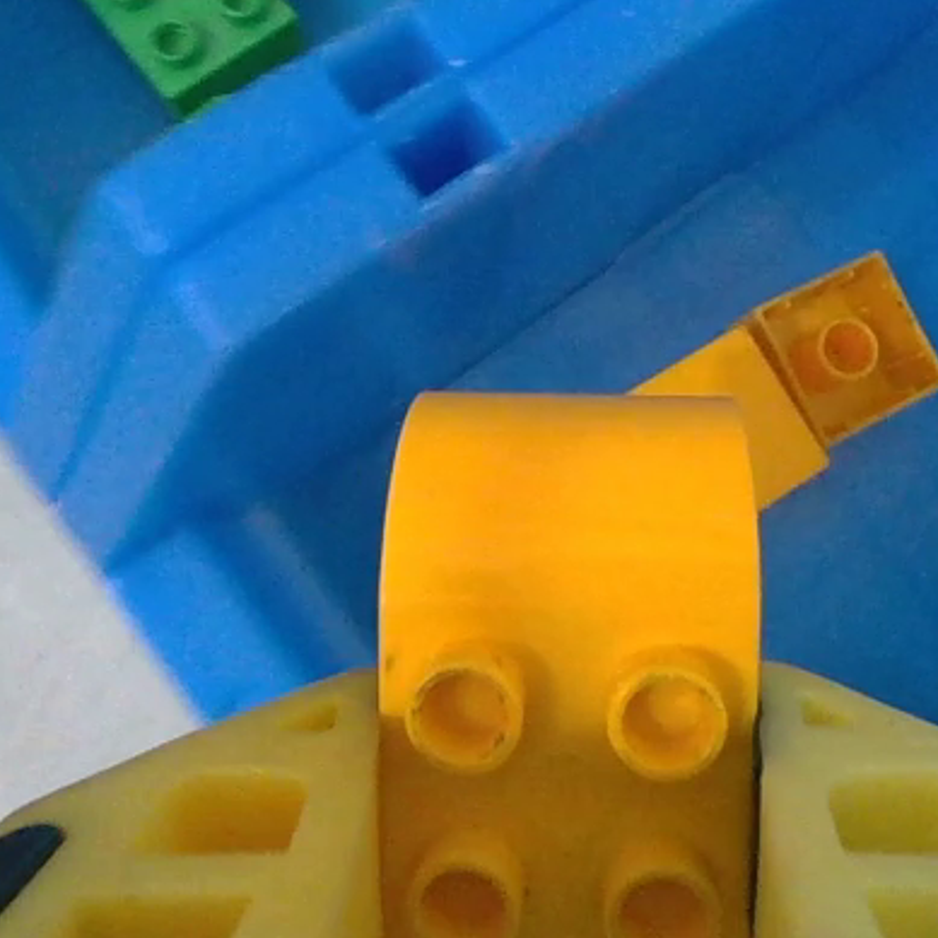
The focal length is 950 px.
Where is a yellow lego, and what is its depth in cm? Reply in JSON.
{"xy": [567, 676], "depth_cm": 7.5}
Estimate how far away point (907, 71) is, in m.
0.228
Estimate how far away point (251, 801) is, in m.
0.070
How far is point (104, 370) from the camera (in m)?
0.106
